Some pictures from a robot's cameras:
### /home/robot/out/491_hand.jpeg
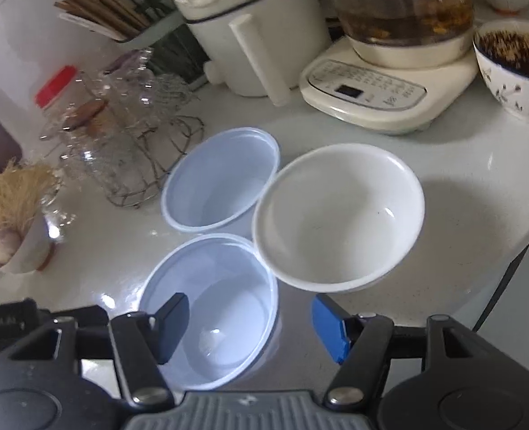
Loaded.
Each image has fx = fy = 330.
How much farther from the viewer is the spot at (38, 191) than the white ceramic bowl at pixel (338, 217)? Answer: about 112mm
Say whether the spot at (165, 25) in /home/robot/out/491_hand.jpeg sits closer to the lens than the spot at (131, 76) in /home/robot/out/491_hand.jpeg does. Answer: no
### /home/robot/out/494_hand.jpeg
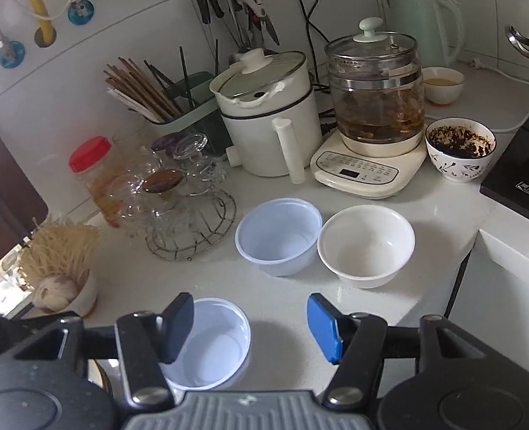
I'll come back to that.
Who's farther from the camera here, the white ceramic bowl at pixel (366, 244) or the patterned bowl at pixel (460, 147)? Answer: the patterned bowl
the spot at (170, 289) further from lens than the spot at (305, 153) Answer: no
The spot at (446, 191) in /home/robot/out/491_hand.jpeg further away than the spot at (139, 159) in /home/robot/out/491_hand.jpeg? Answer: no
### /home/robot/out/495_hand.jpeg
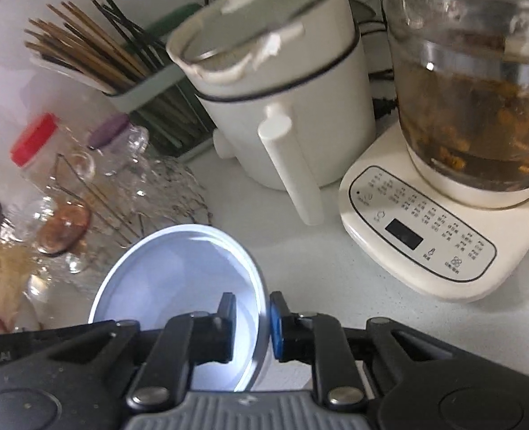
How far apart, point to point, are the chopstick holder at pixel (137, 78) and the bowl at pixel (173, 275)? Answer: about 289mm
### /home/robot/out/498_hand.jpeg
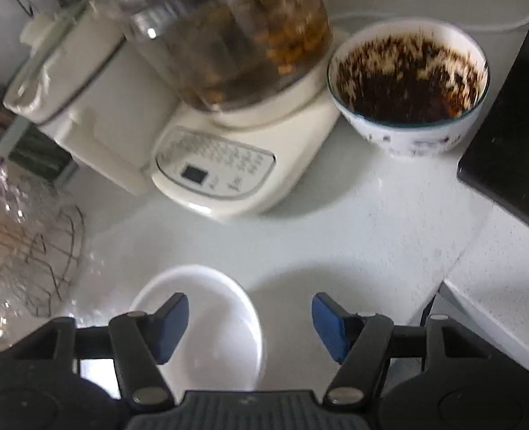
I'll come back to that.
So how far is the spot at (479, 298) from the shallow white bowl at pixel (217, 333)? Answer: about 193mm
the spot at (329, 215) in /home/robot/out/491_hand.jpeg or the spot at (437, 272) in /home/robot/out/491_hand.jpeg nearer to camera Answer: the spot at (437, 272) in /home/robot/out/491_hand.jpeg
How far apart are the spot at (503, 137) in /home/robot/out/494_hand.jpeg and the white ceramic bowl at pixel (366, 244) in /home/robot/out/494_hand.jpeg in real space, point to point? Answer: about 388mm
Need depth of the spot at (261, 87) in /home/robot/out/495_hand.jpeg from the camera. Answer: about 240mm
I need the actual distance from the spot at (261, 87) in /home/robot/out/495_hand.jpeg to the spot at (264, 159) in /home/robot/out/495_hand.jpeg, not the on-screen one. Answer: about 85mm
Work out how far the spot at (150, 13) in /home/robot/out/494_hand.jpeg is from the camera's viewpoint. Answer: about 555mm
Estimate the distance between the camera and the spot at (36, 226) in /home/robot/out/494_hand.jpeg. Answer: about 532mm
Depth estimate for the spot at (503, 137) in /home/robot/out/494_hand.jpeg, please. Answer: about 509mm
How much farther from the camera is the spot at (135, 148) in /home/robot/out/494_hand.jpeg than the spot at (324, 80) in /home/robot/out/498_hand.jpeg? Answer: 362mm
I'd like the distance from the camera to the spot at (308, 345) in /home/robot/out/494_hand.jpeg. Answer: about 356mm
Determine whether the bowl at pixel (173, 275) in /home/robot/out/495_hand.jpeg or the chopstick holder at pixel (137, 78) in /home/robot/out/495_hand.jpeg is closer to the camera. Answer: the bowl
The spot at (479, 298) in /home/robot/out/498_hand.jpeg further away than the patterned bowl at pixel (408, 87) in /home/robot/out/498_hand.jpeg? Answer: no
